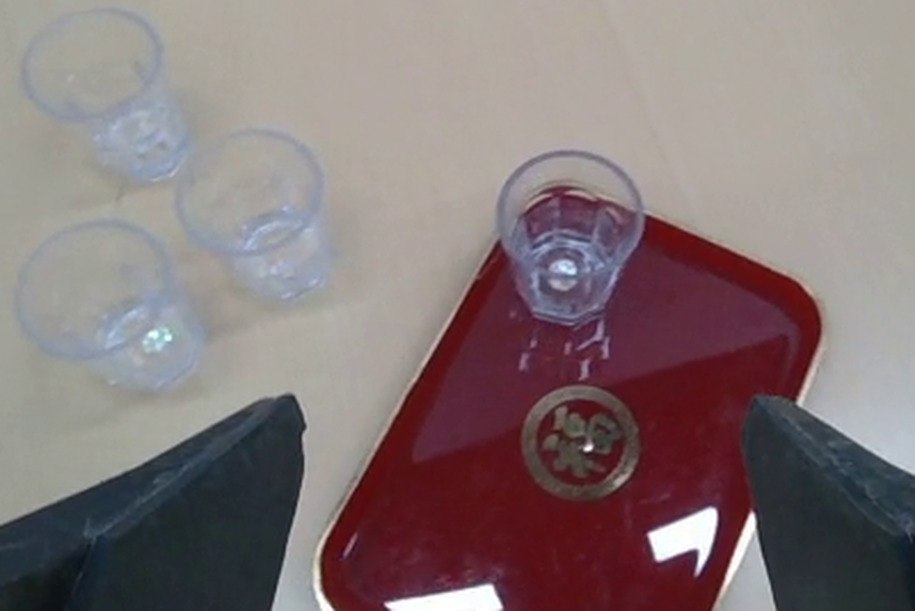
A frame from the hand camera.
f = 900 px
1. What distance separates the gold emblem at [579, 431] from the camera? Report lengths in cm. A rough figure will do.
About 42 centimetres.
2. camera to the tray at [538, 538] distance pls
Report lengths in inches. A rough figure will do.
About 16 inches.
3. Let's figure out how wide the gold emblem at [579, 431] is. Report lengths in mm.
About 55 millimetres.
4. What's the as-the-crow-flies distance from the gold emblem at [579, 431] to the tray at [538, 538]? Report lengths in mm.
About 53 millimetres.
